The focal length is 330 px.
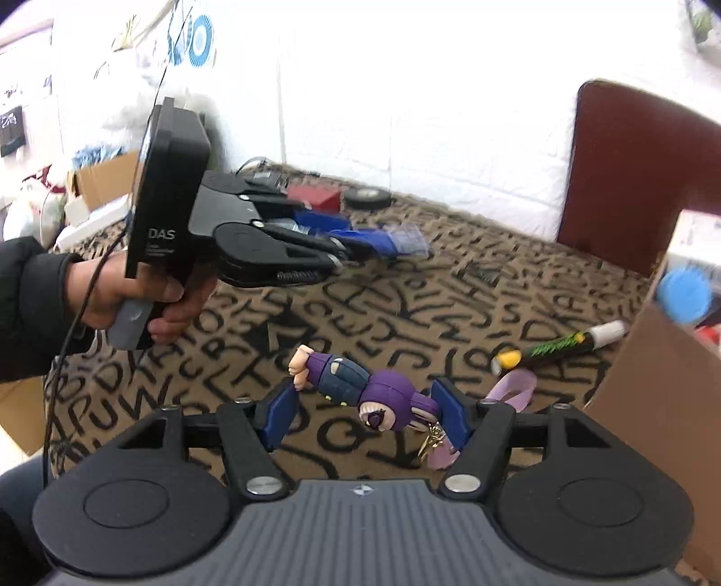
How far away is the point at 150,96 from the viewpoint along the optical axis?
62.8 centimetres

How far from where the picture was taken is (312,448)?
170mm

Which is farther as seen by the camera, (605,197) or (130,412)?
(605,197)

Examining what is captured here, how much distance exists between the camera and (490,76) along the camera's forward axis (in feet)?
1.149

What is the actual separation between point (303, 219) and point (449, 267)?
0.145 m

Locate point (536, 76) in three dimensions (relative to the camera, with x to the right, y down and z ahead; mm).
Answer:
(223, -301, 311)

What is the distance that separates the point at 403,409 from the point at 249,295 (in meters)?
0.213

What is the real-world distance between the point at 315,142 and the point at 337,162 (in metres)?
0.074

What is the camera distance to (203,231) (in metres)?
0.161

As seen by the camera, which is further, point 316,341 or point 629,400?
point 316,341

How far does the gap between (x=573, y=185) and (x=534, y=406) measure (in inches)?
12.46

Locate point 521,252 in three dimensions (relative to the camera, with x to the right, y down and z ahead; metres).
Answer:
(0.176, -0.064, 0.343)

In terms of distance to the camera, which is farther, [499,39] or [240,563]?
[499,39]

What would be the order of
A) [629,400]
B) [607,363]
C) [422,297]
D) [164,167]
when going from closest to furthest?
[629,400], [164,167], [607,363], [422,297]

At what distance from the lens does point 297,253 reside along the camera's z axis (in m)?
0.189

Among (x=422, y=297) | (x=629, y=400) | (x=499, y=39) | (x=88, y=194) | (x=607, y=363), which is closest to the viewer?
(x=629, y=400)

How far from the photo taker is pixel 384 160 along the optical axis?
0.529 metres

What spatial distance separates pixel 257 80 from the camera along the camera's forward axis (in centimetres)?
62.2

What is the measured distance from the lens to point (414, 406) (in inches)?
4.56

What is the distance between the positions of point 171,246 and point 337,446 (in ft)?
0.456

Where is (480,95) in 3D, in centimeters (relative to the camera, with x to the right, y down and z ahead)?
(16.2, -29.7, 37.5)

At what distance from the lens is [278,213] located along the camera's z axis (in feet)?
0.826

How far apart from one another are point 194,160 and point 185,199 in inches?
0.81
